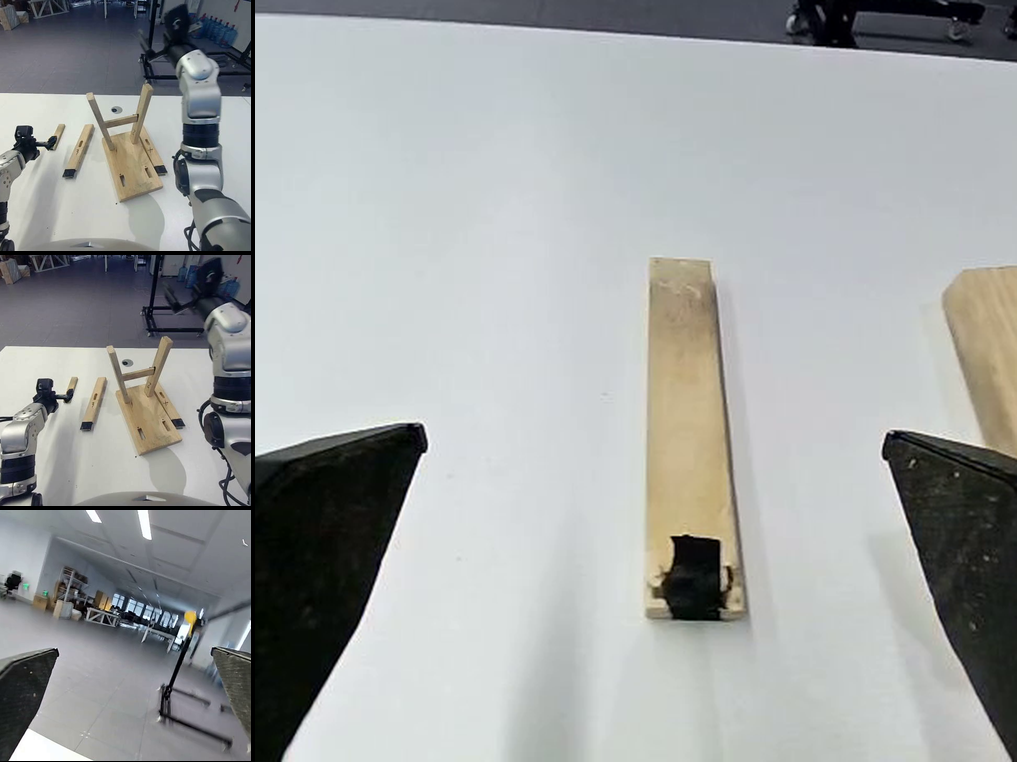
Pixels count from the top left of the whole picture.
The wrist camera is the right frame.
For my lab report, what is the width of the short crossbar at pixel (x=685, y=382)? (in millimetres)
I'd say 25 mm.
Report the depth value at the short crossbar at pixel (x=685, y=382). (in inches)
Close to 6.6 in.
